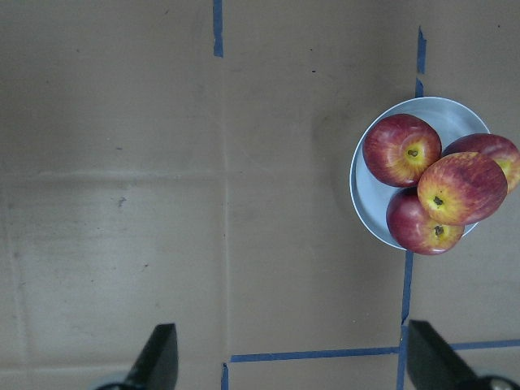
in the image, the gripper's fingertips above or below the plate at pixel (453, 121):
below
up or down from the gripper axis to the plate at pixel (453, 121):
up
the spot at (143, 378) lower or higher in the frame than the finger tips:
lower
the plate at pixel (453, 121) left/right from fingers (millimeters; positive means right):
217
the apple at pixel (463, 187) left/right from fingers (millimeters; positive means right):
174
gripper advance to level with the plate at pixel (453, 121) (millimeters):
301
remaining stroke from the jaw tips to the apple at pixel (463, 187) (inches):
7.5
